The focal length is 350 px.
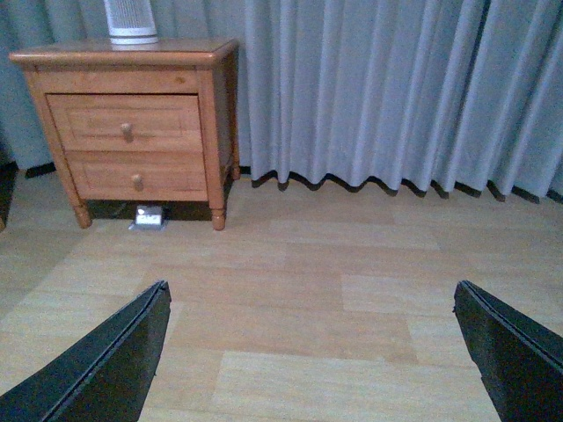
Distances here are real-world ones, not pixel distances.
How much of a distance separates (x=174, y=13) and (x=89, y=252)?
724mm

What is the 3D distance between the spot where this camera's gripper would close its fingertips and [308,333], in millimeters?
699

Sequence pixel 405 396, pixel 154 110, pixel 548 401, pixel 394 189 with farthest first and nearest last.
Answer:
1. pixel 394 189
2. pixel 154 110
3. pixel 405 396
4. pixel 548 401

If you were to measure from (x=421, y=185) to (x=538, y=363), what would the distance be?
4.122ft

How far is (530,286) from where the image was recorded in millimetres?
888

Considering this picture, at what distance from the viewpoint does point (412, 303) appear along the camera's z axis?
2.742ft

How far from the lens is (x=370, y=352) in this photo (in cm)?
71.4

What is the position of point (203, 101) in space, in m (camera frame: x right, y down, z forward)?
(-0.189, -0.276, 0.846)

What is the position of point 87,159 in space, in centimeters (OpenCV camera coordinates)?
(-52.0, -14.9, 93.2)

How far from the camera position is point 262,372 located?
2.205 ft

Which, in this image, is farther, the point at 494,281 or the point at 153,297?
the point at 494,281

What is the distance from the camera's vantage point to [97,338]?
0.244ft

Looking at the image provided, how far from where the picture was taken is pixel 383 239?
106.3 cm

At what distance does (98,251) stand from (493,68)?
4.138 feet

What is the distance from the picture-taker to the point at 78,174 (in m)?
0.95

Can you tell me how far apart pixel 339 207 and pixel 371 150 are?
22.7cm

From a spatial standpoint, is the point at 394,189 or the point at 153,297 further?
the point at 394,189

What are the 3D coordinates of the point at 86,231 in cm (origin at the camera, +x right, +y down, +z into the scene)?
(-58.9, 5.0, 105.0)

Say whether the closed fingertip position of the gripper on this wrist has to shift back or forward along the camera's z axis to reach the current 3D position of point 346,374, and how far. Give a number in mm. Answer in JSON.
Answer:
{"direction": "forward", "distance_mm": 569}

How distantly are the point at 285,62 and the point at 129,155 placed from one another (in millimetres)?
531

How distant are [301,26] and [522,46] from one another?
0.63 m

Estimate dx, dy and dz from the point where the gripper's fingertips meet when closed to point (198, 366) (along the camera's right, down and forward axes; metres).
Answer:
(-0.170, 0.272, 0.579)

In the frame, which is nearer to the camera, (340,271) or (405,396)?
(405,396)

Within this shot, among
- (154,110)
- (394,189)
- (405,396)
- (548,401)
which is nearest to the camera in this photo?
(548,401)

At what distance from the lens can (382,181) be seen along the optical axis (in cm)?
133.1

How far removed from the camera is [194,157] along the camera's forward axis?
916 millimetres

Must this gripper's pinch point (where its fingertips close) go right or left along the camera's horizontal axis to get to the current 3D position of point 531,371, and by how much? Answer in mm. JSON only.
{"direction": "right", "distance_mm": 45}
